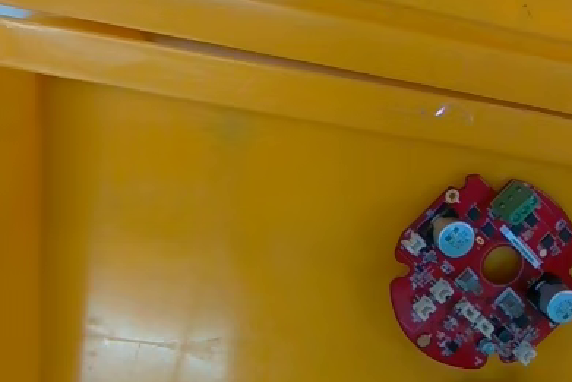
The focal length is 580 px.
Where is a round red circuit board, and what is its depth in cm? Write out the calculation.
Location: (445, 299)
Opposite edges: (417, 346), (558, 205)
Size in pixels = √((558 - 417)² + (346 - 205)²) = 199 px
True size ≈ 9.1 cm
Distance from the camera = focal length × true size / size in pixels = 580 × 9.1 / 199 = 26.5 cm
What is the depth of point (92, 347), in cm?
27.9
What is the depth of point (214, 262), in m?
0.265
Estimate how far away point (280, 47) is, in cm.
17.0
